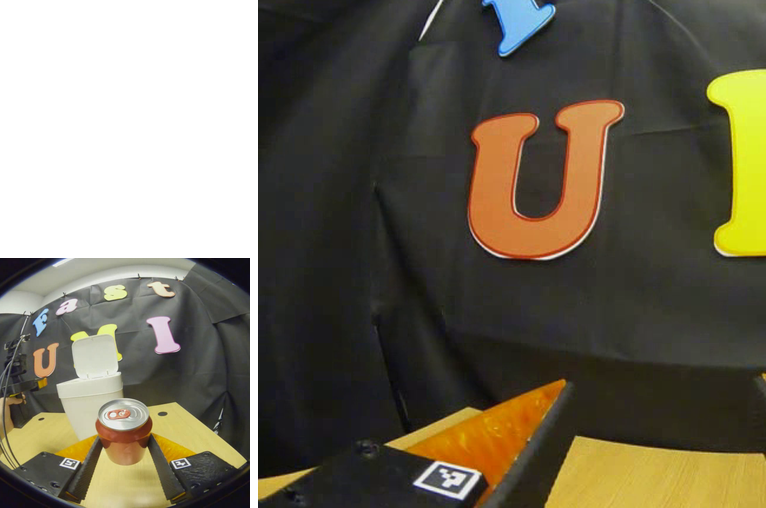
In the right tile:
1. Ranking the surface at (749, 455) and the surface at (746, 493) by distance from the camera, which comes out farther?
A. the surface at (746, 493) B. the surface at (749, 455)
B
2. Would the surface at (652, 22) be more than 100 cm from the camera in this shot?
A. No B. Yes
A
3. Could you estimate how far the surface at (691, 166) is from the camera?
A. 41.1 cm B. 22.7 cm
A
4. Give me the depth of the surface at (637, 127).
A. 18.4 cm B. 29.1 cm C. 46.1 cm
C
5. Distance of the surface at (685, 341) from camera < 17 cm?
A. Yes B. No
B
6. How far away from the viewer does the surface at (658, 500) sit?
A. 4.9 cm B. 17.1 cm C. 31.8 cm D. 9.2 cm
C
